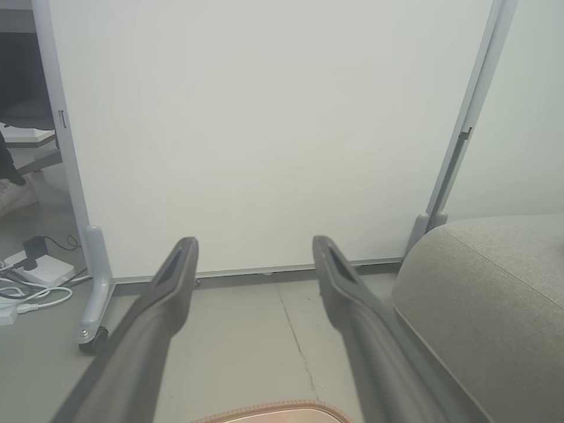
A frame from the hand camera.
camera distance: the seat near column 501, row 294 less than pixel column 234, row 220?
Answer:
yes
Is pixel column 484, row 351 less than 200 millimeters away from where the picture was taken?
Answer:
no
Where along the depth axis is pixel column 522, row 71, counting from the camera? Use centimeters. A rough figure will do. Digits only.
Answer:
78
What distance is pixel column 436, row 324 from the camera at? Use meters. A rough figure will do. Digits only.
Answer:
0.57
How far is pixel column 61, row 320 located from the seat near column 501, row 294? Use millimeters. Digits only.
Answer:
910
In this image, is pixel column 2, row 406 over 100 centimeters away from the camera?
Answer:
no
